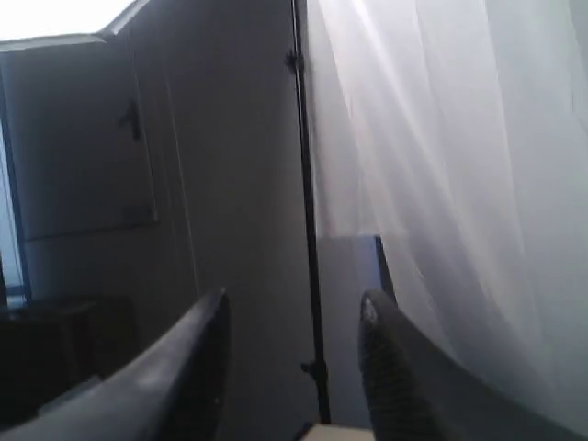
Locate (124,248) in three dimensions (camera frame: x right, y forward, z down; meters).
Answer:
(-0.465, 1.258, 0.134)

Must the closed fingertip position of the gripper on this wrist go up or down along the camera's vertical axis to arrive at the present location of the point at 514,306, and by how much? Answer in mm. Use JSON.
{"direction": "down", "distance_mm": 152}

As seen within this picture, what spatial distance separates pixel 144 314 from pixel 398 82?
35.92 inches

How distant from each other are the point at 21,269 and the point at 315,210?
953mm

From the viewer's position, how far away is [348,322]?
1070mm

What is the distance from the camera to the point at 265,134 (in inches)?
40.17

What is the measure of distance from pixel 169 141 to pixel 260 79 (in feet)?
1.025

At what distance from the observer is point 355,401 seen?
3.556 ft

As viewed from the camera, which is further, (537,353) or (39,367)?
(39,367)

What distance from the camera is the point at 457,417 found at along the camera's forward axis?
6.5 cm

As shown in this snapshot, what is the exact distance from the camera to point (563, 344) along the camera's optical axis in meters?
0.763

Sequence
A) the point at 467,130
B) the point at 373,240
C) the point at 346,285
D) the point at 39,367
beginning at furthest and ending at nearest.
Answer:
the point at 39,367 → the point at 346,285 → the point at 373,240 → the point at 467,130

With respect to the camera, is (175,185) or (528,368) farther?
(175,185)

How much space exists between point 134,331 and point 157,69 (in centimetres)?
71.0

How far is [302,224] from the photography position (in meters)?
0.994

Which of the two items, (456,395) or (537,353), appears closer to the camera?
(456,395)

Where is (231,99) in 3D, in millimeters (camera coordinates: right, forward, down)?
(-143, 1057, -235)

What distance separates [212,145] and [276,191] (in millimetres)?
209

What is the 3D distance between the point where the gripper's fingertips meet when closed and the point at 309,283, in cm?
80.4

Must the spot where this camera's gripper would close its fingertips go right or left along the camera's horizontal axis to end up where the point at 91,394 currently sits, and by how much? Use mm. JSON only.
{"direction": "left", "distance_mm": 32}

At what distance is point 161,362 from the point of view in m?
0.079

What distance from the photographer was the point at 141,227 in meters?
1.232

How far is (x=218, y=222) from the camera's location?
1122 millimetres

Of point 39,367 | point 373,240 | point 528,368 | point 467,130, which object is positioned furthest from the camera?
point 39,367

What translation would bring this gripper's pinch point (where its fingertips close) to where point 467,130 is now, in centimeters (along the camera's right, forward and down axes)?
(28.2, 61.9, -14.4)

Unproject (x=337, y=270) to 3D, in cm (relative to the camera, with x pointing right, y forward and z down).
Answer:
(10.6, 105.8, 16.5)

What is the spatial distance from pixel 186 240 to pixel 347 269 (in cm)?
42.7
